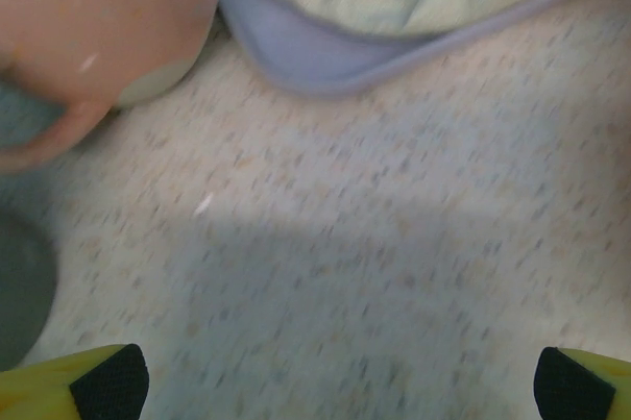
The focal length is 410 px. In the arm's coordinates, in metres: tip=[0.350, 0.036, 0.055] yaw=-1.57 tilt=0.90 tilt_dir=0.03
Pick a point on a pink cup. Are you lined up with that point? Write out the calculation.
Pink cup: pixel (73, 55)
Going straight down, the gripper lands at: (344, 379)
Gap right in the picture ≈ -0.088 m
Gap up in the picture ≈ 0.097 m
Picture right, in the arm's axes = (cos(yaw), sin(yaw)) = (cos(-1.57), sin(-1.57)) = (0.001, -1.000)
Picture up, in the arm's axes = (-sin(yaw), cos(yaw)) = (1.000, 0.001)
Move = gap right × picture right + gap up × picture up = -0.088 × (0.001, -1.000) + 0.097 × (1.000, 0.001) = (0.097, 0.088) m
Goal = tip + move = (0.350, 0.036) + (0.097, 0.088) = (0.447, 0.124) m
Distance to move = √(0.097² + 0.088²) = 0.131 m
Lined up (within 0.02 m)? 0.131 ≥ 0.02, so no
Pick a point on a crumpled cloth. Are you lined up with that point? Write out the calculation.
Crumpled cloth: pixel (407, 14)
Going straight down, the gripper lands at: (344, 379)
Gap right in the picture ≈ 0.027 m
Gap up in the picture ≈ 0.141 m
Picture right, in the arm's axes = (cos(yaw), sin(yaw)) = (cos(-1.57), sin(-1.57)) = (0.001, -1.000)
Picture up, in the arm's axes = (-sin(yaw), cos(yaw)) = (1.000, 0.001)
Move = gap right × picture right + gap up × picture up = 0.027 × (0.001, -1.000) + 0.141 × (1.000, 0.001) = (0.141, -0.027) m
Goal = tip + move = (0.350, 0.036) + (0.141, -0.027) = (0.491, 0.009) m
Distance to move = √(0.141² + (-0.027)²) = 0.144 m
Lined up (within 0.02 m)? 0.144 ≥ 0.02, so no
